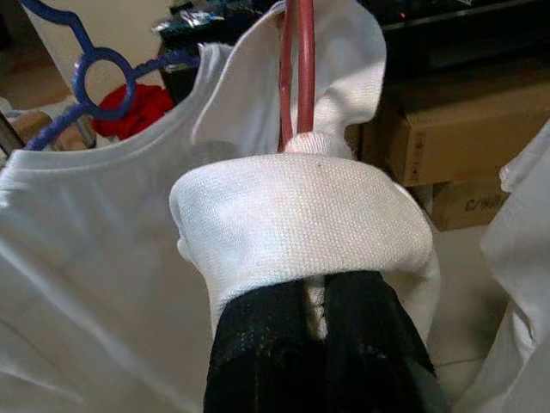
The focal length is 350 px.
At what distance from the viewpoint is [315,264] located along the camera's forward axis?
0.06m

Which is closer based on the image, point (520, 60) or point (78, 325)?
point (78, 325)

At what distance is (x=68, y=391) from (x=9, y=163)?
0.532 feet

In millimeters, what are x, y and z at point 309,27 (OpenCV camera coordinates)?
(11, -52, 103)

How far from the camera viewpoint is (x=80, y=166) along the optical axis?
209mm

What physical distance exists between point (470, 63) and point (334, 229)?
39.09 inches

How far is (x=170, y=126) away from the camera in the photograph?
0.24 m

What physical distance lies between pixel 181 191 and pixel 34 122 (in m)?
1.27

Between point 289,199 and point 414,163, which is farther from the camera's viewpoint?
point 414,163

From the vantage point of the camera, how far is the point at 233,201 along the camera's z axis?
0.07 meters

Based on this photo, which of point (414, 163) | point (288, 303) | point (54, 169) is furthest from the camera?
point (414, 163)

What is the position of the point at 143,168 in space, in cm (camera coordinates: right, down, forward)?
(-9.0, -2.3, 23.7)

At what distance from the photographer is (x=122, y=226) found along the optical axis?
243mm

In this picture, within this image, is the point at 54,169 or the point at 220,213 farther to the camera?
the point at 54,169

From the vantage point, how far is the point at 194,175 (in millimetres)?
83

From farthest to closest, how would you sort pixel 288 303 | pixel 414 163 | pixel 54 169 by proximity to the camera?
pixel 414 163
pixel 54 169
pixel 288 303

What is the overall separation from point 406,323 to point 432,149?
921mm

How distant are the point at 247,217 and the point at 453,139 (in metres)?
0.94

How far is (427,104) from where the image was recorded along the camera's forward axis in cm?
90.5

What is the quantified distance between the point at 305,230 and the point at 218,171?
0.03 m

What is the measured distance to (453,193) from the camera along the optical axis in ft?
3.27

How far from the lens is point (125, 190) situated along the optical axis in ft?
0.77

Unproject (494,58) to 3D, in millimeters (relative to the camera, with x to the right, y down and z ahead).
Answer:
(564, -366, 875)
